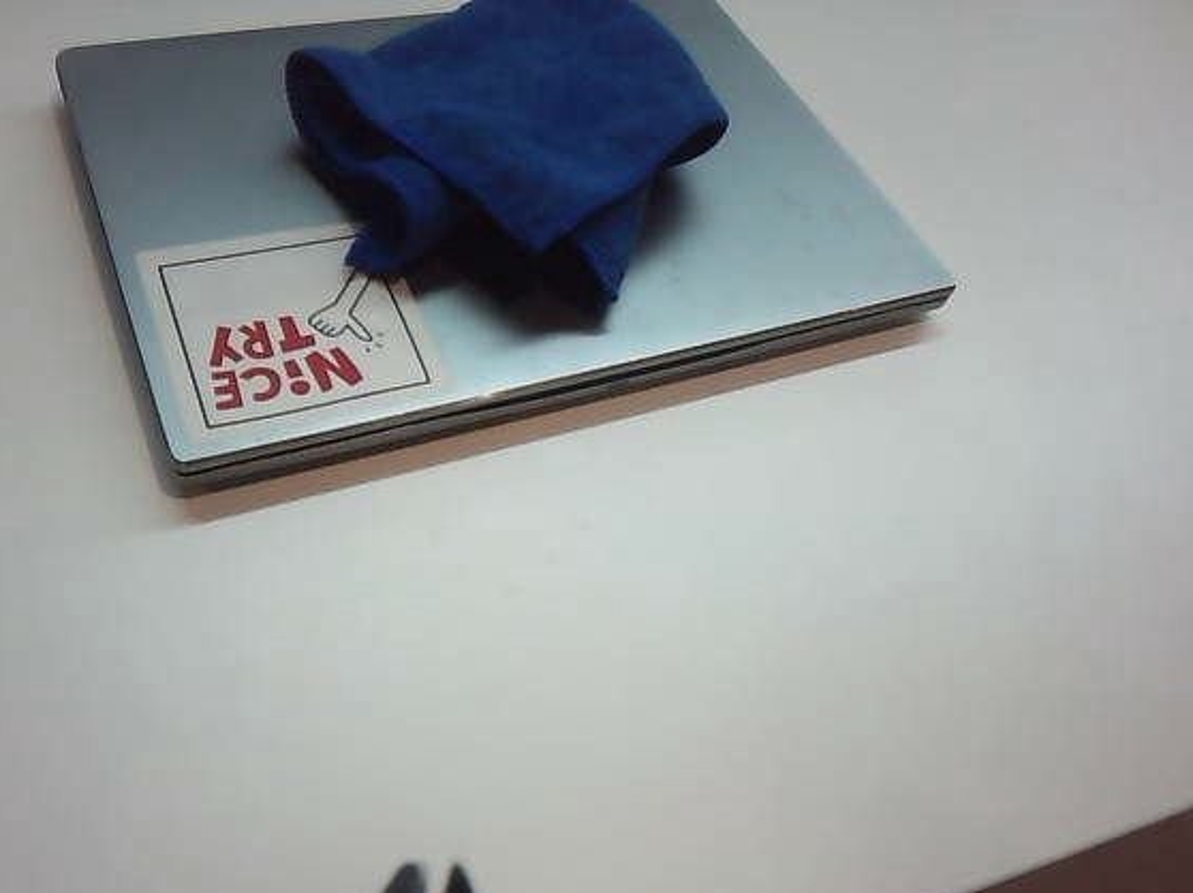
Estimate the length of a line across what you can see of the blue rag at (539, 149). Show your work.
True size ≈ 15.8 cm
Edge pixels: (313, 149), (706, 149)
Size in the image = 706 − 313 = 393 px
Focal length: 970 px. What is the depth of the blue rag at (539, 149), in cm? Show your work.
Depth = focal length × true size / size in the image = 970 × 15.8 / 393 = 39.0 cm
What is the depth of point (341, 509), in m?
0.33
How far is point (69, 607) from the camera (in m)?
0.29
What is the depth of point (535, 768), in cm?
28.7
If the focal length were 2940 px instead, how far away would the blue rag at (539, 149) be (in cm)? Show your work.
Depth = focal length × true size / size in the image = 2940 × 15.8 / 393 = 118.2 cm
